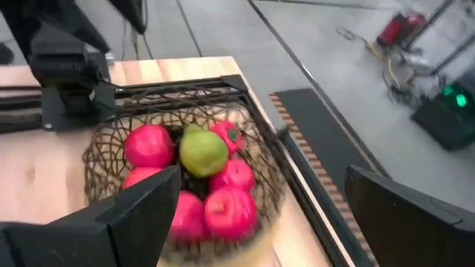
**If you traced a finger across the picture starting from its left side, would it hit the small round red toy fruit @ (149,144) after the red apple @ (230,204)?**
No

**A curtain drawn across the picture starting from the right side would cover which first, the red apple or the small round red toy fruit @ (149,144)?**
The red apple

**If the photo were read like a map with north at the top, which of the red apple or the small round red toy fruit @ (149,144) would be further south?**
The red apple

